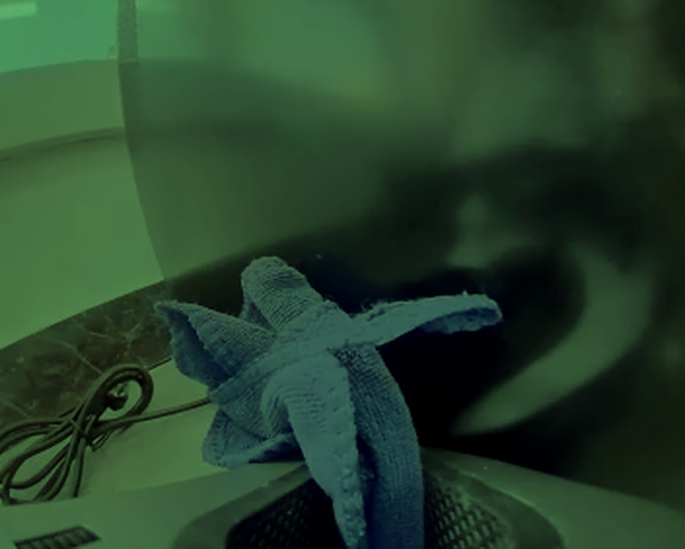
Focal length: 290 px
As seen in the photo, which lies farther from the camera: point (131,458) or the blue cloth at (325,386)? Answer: Point (131,458).
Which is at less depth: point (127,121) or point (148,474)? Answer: Point (148,474).
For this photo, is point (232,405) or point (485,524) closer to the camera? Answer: Point (485,524).
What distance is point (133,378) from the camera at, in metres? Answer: 0.243 metres.
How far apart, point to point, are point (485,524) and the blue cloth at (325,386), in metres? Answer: 0.055 metres.
